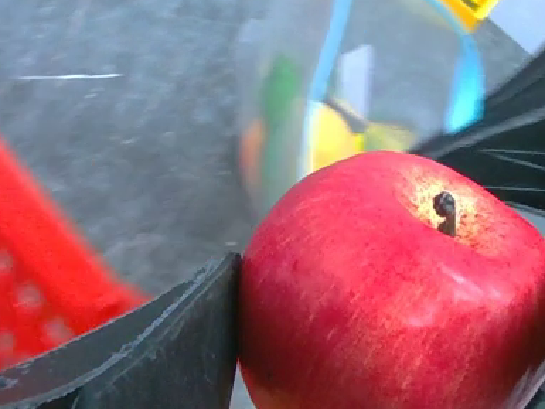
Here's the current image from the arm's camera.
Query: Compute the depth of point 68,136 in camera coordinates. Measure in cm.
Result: 47.0 cm
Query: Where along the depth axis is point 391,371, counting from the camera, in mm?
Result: 112 mm
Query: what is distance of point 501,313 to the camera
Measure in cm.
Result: 11.3 cm
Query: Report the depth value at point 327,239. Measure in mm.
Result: 123 mm
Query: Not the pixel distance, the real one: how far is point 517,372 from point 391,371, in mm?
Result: 27 mm
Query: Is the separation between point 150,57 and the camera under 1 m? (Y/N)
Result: Y
